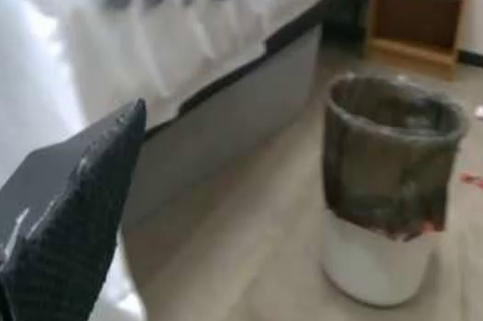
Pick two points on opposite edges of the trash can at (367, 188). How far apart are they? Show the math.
Actual size ~ 19.8 cm
Opposite edges: (324, 186), (446, 194)
Size in pixels = sqrt((446 - 324)**2 + (194 - 186)**2) = 122 px
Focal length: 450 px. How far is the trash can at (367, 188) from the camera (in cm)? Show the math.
Distance from the camera = focal length * actual size / size in pixels = 450 * 19.8 / 122 = 73.0 cm
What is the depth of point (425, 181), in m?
0.699
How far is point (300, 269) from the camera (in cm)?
83.1
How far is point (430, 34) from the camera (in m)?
2.049
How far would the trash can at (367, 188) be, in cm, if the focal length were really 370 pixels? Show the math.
Distance from the camera = focal length * actual size / size in pixels = 370 * 19.8 / 122 = 60.0 cm
